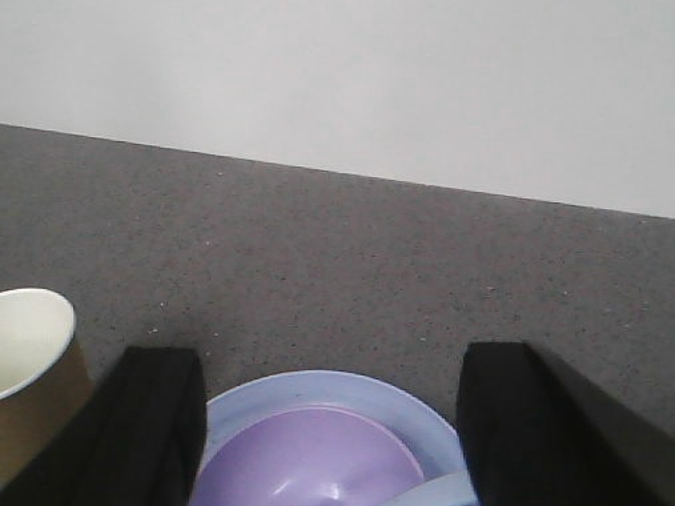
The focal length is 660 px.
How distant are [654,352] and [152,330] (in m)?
0.395

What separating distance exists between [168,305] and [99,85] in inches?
13.82

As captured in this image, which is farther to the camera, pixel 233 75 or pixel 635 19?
pixel 233 75

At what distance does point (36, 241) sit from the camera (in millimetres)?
666

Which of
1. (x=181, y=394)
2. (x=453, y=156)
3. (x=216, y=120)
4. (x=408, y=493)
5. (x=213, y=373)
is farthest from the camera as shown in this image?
(x=216, y=120)

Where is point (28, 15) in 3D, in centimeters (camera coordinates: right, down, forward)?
(-36.4, -28.1, 75.4)

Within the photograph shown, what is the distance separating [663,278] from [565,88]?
182 millimetres

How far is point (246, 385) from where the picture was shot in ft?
1.509

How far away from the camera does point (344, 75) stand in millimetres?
646

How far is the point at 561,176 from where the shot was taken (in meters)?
0.627

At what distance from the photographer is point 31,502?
0.078 metres

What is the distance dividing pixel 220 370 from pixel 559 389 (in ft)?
1.437

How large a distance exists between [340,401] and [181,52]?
17.38 inches

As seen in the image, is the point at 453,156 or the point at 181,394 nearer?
the point at 181,394

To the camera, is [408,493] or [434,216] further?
[434,216]

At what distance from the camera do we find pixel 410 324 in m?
0.534

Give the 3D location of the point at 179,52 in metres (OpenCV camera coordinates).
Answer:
(-0.175, -0.221, 0.705)

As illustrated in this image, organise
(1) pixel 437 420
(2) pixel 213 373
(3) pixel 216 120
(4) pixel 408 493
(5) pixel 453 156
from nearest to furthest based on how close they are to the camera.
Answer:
(4) pixel 408 493
(1) pixel 437 420
(2) pixel 213 373
(5) pixel 453 156
(3) pixel 216 120

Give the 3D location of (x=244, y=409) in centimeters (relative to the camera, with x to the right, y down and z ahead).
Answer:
(-6.5, 10.8, 45.7)

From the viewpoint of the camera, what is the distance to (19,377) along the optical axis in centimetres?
41.8

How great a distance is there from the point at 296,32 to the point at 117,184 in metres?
0.274

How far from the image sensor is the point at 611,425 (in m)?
0.087

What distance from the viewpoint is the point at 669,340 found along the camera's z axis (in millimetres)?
501
